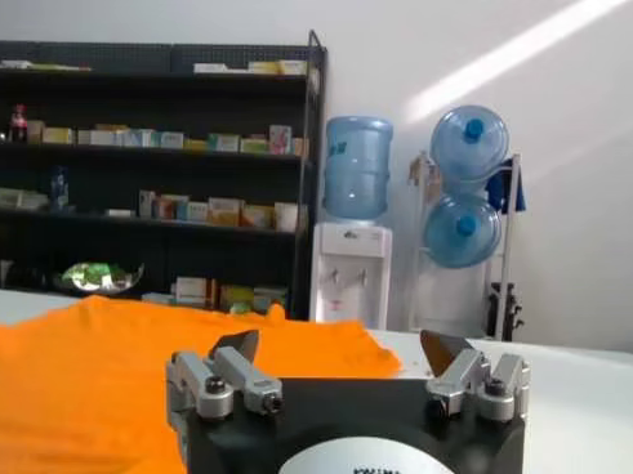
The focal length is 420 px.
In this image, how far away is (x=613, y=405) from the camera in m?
0.472

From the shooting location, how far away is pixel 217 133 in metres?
2.021

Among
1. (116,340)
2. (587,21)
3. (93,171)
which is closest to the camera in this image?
(116,340)

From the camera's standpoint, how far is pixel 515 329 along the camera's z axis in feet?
6.347

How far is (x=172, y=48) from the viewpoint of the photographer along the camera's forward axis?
1992 mm

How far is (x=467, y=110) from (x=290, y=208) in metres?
0.771

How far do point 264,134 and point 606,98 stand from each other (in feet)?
4.873

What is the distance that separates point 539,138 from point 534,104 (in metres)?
0.145

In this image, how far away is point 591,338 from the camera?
6.204ft

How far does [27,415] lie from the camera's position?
1.286 feet

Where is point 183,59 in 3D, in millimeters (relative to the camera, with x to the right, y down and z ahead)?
(-625, -834, 1988)

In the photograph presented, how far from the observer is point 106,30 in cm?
206.7

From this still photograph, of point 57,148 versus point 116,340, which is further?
point 57,148

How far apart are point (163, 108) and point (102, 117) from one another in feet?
1.085

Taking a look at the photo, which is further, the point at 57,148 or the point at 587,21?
the point at 57,148

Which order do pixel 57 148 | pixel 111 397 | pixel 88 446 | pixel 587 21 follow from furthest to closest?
pixel 57 148 → pixel 587 21 → pixel 111 397 → pixel 88 446

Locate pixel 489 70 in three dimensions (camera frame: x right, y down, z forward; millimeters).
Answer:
(747, -721, 1810)

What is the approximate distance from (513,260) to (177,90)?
1714 mm

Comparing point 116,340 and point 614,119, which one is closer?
point 116,340

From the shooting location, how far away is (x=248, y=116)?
1.988 m

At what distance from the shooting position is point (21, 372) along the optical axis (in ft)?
1.556

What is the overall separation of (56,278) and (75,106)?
0.866m

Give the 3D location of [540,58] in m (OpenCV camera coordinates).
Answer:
(0.952, -0.757, 1.771)
